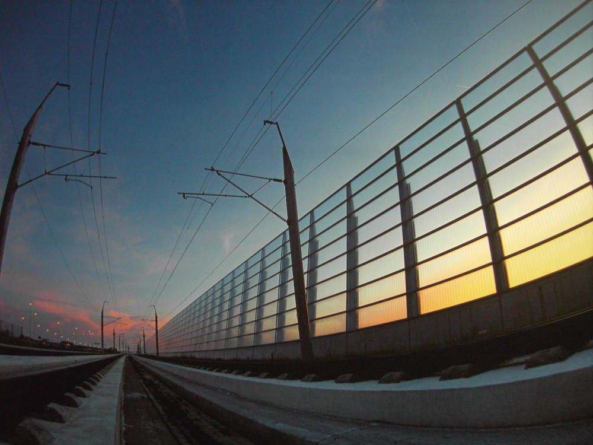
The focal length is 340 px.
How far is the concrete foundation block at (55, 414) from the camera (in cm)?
299.4
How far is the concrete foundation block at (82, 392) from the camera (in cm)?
481.2
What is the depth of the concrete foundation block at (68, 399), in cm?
385.9
